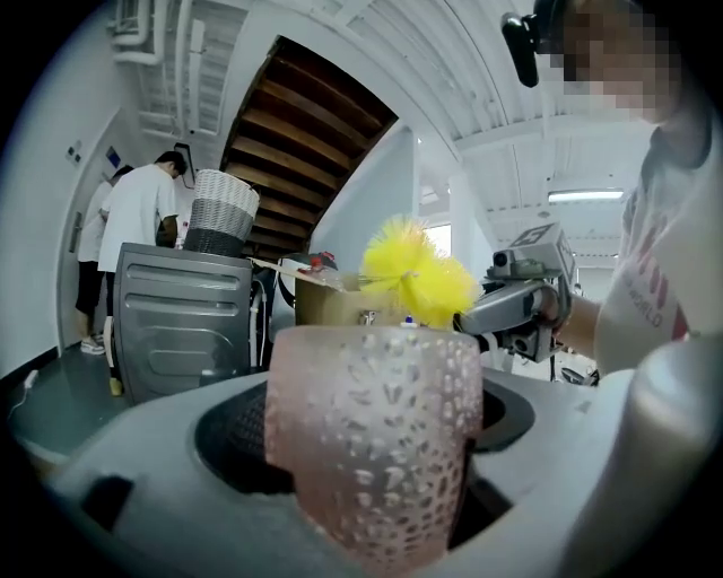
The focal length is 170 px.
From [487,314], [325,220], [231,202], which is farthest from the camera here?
[325,220]

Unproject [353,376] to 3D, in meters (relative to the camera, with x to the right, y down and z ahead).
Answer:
(-0.005, 0.034, 0.059)

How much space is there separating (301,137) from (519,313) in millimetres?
1960

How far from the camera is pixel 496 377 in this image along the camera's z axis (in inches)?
2.65

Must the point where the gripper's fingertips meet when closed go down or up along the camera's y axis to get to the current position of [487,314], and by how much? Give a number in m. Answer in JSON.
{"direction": "up", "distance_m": 0.029}

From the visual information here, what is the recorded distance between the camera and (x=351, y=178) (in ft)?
5.731

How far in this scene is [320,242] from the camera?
2.188 meters

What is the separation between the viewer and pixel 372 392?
0.057 m

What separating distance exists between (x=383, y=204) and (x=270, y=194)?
1326 mm

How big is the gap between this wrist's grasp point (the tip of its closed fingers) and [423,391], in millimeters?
56

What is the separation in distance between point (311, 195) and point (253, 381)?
2.187 meters

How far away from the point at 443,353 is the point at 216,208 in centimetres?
97.1

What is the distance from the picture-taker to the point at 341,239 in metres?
1.860

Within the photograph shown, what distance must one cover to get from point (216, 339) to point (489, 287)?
0.765 meters

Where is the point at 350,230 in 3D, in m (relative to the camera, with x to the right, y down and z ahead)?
(-0.166, -0.588, 1.769)

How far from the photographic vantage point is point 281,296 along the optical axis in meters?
1.437

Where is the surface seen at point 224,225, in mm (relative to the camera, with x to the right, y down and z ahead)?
(-672, -287, 644)

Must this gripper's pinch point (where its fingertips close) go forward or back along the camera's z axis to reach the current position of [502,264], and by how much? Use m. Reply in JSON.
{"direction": "forward", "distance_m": 0.070}

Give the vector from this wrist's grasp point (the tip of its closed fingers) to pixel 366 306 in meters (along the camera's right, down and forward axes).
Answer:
(-0.007, 0.026, 0.533)

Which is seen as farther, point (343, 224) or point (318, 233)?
point (318, 233)

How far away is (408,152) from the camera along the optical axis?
130.5 cm

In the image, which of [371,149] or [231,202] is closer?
[231,202]

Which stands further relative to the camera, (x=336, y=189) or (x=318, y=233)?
(x=318, y=233)

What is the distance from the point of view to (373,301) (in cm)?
65.7

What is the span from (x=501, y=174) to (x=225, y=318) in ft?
9.884

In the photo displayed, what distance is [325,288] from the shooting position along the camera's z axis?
2.045 feet

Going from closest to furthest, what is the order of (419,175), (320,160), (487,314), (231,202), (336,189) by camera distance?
(487,314), (231,202), (419,175), (320,160), (336,189)
